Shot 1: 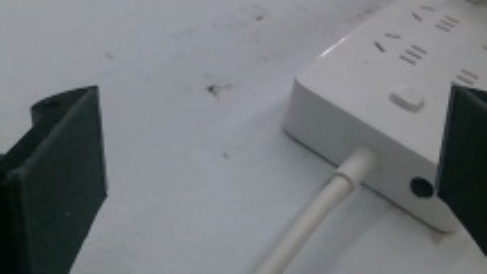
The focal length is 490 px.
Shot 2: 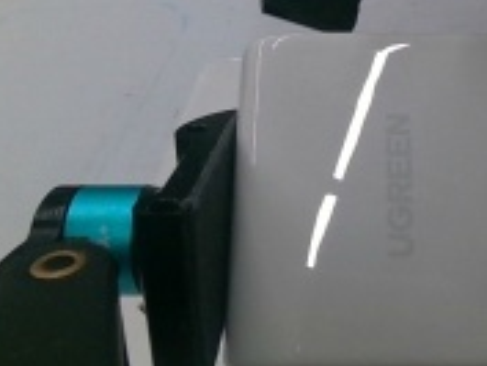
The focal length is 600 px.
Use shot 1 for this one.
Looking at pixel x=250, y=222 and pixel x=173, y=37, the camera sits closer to pixel x=250, y=222.
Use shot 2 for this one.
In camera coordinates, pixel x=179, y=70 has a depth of 13.0 in.
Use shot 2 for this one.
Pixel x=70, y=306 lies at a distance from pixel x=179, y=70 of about 10.8 in.
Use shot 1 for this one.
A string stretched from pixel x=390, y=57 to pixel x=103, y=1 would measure 6.7 in.
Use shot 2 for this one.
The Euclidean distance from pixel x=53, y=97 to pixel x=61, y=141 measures 1.6 in.
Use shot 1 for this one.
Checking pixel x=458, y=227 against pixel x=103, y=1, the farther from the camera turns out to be pixel x=103, y=1.
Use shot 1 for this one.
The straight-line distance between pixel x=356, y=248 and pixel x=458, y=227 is 1.7 in.
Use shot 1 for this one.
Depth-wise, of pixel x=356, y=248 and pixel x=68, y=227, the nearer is pixel x=68, y=227.
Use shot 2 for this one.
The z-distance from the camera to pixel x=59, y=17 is 16.3 in.
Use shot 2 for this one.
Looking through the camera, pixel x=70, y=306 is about 2.6 in away.
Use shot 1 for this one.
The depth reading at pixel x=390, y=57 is 9.0 in.
